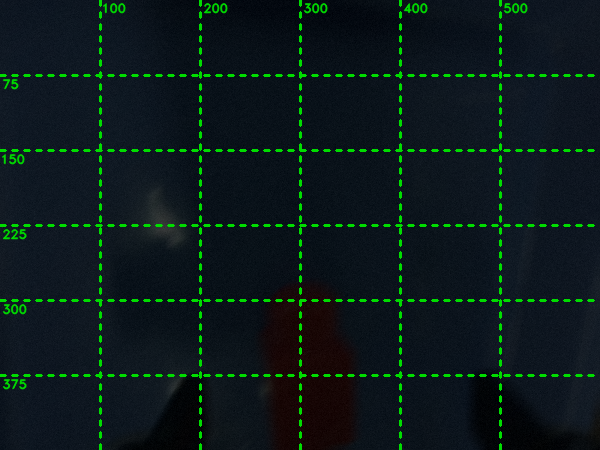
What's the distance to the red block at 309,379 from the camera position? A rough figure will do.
6 in.

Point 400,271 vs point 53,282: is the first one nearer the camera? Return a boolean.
False

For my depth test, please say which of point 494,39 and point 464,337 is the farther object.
Point 464,337.

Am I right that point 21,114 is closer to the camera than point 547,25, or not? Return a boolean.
True

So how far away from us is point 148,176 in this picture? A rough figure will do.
6 in.

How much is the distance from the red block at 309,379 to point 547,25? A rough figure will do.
7 in.

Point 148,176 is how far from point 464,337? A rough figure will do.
6 in.

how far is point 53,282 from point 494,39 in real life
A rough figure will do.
8 in.

